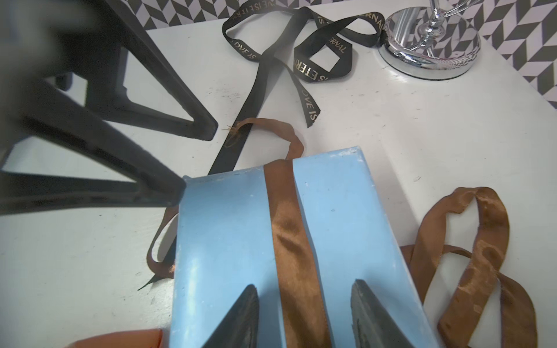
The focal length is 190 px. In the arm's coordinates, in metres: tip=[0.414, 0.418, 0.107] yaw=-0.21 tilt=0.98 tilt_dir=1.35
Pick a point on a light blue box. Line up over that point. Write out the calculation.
Light blue box: pixel (225, 251)
Going straight down, the gripper lands at: (298, 293)
Gap right in the picture ≈ -0.043 m
Gap up in the picture ≈ 0.020 m
Picture right, in the arm's axes = (cos(yaw), sin(yaw)) = (cos(-0.21), sin(-0.21)) = (0.978, -0.208)
Picture up, in the arm's axes = (-sin(yaw), cos(yaw)) = (0.208, 0.978)
Move = gap right × picture right + gap up × picture up = -0.043 × (0.978, -0.208) + 0.020 × (0.208, 0.978) = (-0.038, 0.029) m
Target = tip + move = (0.414, 0.418) + (-0.038, 0.029) = (0.376, 0.447) m
Length of the move = √((-0.038)² + 0.029²) = 0.048 m
Lined up to begin with (within 0.02 m)? 0.048 ≥ 0.02, so no
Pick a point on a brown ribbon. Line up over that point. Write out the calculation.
Brown ribbon: pixel (457, 324)
Going straight down, the gripper lands at: (298, 293)
Gap right in the picture ≈ 0.136 m
Gap up in the picture ≈ -0.018 m
Picture right, in the arm's axes = (cos(yaw), sin(yaw)) = (cos(-0.21), sin(-0.21)) = (0.978, -0.208)
Picture up, in the arm's axes = (-sin(yaw), cos(yaw)) = (0.208, 0.978)
Move = gap right × picture right + gap up × picture up = 0.136 × (0.978, -0.208) + (-0.018) × (0.208, 0.978) = (0.129, -0.046) m
Target = tip + move = (0.414, 0.418) + (0.129, -0.046) = (0.543, 0.372) m
Length of the move = √(0.129² + (-0.046)²) = 0.137 m
Lined up to begin with (within 0.02 m)? 0.137 ≥ 0.02, so no
